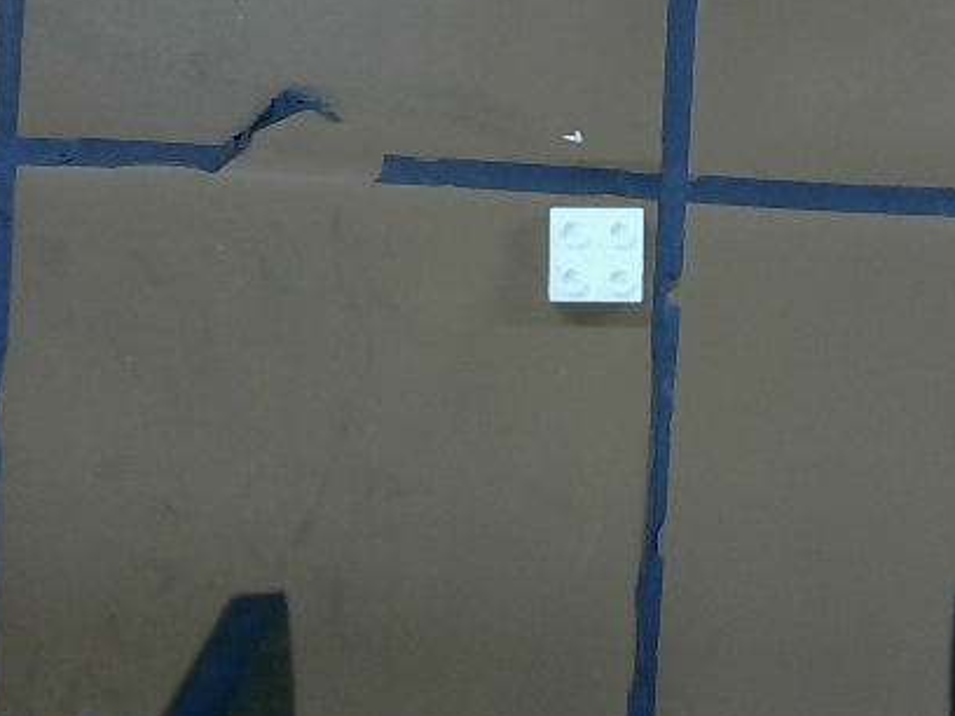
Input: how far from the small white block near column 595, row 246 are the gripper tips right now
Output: 21.1 centimeters
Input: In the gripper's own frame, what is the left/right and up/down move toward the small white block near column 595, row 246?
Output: 0.7 centimeters right and 2.7 centimeters up
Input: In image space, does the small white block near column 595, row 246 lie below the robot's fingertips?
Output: no
